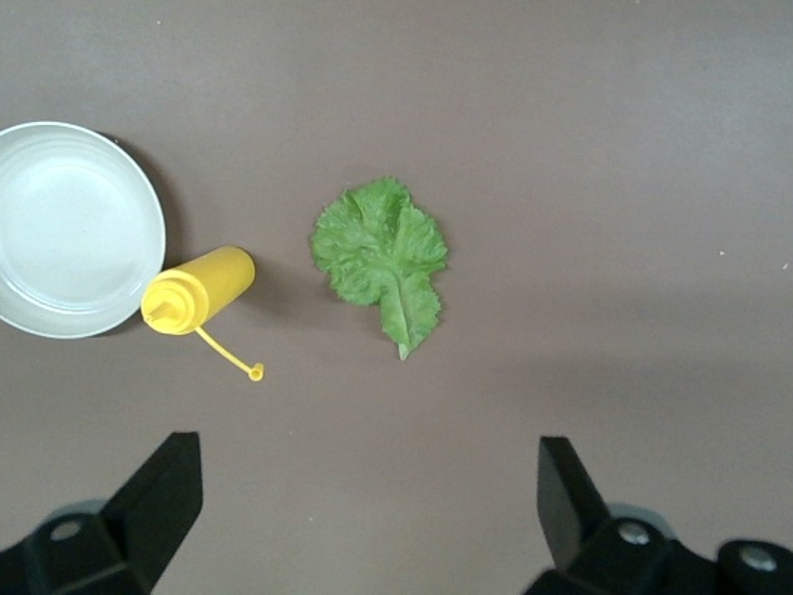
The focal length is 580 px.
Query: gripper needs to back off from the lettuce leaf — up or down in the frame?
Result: Down
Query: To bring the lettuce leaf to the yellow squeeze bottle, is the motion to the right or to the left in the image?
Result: Left
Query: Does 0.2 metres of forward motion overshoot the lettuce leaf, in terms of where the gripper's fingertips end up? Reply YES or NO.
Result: NO
